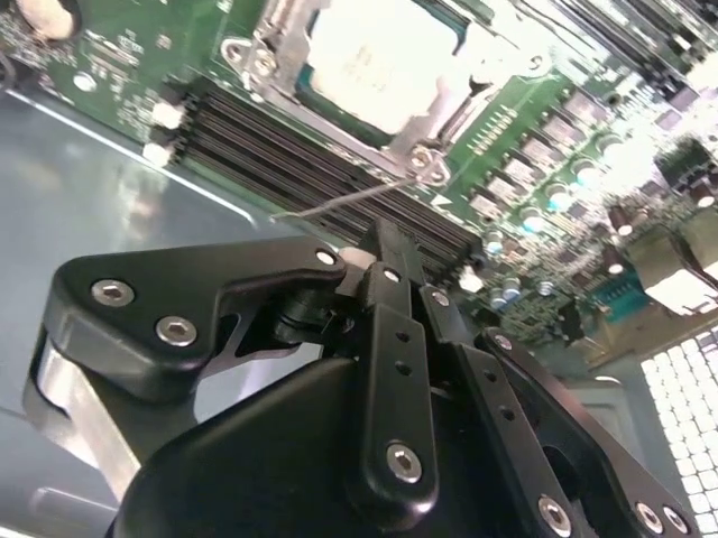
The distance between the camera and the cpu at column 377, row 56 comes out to fifteen centimetres.
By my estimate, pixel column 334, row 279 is eleven centimetres from the camera.
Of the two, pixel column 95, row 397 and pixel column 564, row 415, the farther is pixel column 564, row 415.
